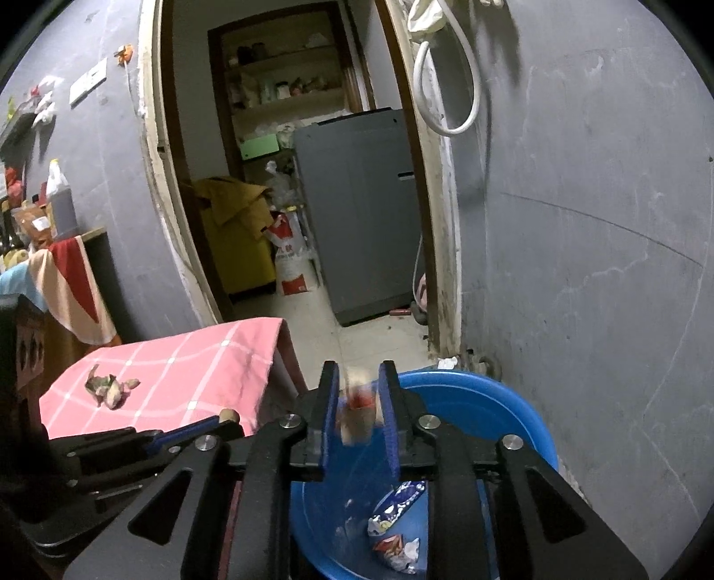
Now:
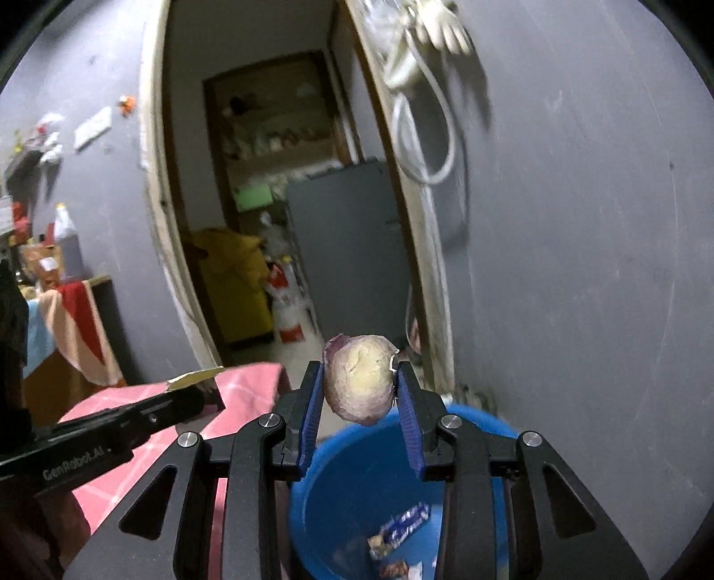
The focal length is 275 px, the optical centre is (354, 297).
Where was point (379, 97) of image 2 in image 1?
[399, 46]
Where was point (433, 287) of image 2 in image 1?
[445, 244]
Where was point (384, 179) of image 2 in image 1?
[399, 129]
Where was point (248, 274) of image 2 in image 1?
[251, 223]
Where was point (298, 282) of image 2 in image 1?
[303, 232]
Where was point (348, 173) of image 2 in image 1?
[361, 121]
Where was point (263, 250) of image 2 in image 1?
[268, 199]
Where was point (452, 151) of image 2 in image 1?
[476, 103]
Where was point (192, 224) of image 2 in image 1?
[193, 173]
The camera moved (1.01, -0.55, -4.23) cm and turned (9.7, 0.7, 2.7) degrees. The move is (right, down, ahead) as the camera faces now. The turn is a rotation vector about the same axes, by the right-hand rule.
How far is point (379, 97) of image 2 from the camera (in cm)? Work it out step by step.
Same point in image 1: (399, 46)
Lens distortion: too large to triangulate
Depth ~ 65.3 cm
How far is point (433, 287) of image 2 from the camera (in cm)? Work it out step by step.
Same point in image 1: (445, 244)
Lens distortion: small
Without the rotation = (445, 244) rotated by (-9.7, -0.7, -2.7) degrees = (438, 287)
Disparity in x = 438 - 433 = 5 px, too small to triangulate
Depth ~ 79.7 cm
